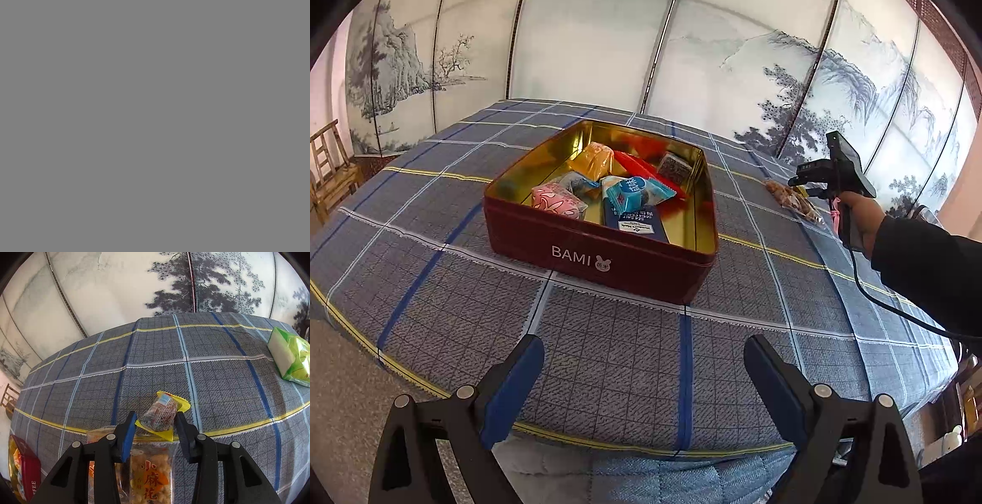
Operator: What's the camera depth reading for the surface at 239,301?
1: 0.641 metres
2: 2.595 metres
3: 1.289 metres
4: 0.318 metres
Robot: 4
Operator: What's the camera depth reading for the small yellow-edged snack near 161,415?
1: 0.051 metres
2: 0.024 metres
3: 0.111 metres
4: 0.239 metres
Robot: 3
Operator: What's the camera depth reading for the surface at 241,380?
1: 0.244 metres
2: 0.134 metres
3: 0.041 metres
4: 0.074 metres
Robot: 2
